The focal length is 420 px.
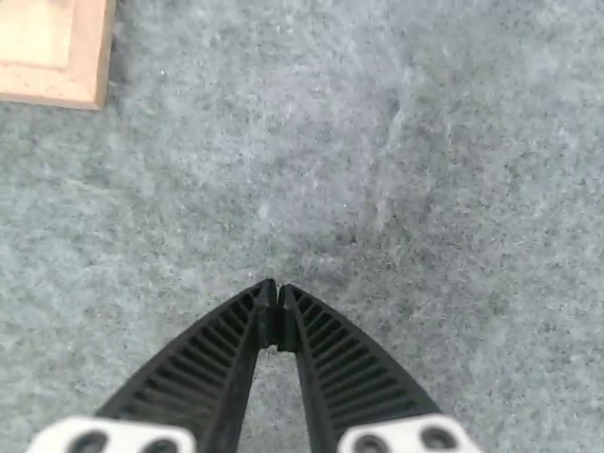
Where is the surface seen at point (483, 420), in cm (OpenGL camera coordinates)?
(6.7, -7.5, -16.6)

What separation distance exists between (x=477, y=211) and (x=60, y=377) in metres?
0.163

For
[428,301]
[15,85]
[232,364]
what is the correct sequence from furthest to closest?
[428,301] > [15,85] > [232,364]

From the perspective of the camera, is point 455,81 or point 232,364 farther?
point 455,81

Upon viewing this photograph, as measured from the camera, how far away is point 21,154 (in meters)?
0.145

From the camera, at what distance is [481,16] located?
0.175m

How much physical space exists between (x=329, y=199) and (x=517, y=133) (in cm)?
8.3

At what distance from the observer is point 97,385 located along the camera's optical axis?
14.5 centimetres

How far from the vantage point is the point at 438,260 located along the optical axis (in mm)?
167

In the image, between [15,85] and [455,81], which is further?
[455,81]

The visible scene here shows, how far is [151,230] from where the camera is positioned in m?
0.150

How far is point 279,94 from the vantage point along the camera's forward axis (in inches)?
6.31

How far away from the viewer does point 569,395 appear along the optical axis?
172 mm

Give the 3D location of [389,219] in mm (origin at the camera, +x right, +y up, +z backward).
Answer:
(30, 3, -164)

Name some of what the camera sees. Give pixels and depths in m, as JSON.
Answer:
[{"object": "tray", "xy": [57, 57], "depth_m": 0.144}]

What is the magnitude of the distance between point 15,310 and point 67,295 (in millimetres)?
17

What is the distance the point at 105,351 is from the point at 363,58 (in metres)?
0.142

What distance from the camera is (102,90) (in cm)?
14.7
